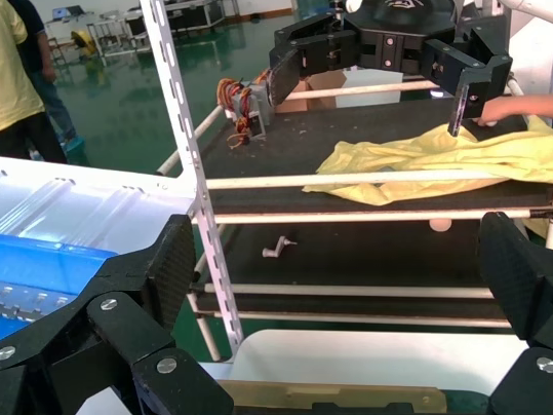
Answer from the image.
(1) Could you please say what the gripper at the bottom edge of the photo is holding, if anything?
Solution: Nothing, it's empty.
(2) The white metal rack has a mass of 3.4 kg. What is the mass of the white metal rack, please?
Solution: 3.4 kg
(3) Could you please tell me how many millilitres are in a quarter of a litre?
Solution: 250 millilitres
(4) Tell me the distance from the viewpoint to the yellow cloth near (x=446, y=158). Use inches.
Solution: 42.3 inches.
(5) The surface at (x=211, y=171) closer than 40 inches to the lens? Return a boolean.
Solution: False
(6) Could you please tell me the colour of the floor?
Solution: The floor is green.
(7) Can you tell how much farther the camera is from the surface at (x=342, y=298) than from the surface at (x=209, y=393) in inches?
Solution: 50.4 inches.
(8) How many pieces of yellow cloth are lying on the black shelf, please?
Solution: There is one piece of yellow cloth on the shelf.
